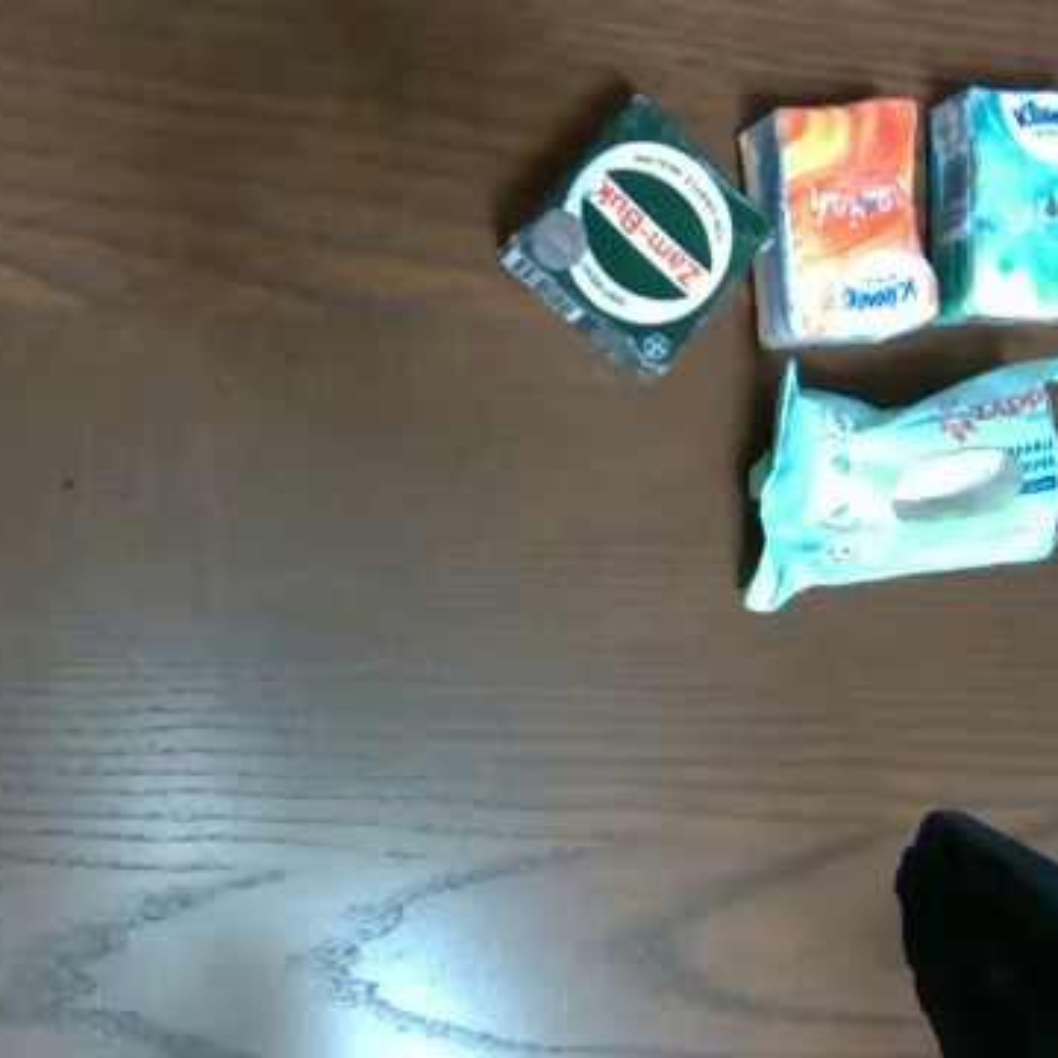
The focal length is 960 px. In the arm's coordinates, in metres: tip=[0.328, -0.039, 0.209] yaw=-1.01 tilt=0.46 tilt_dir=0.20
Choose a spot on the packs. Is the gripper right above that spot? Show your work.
Packs: at (909, 483)
Spot straight below the gripper: (310, 616)
Error right in the image ≈ 0.186 m
Error up in the image ≈ 0.046 m
Image right, in the arm's axes = (cos(yaw), sin(yaw)) = (cos(-1.01), sin(-1.01)) = (0.532, -0.847)
Image up, in the arm's axes = (-sin(yaw), cos(yaw)) = (0.847, 0.532)
Move = error right × image right + error up × image up = 0.186 × (0.532, -0.847) + 0.046 × (0.847, 0.532) = (0.138, -0.133) m
Goal = tip + move = (0.328, -0.039) + (0.138, -0.133) = (0.466, -0.172) m
Length of the move = √(0.138² + (-0.133)²) = 0.192 m
Lined up (within 0.02 m)? 0.192 ≥ 0.02, so no
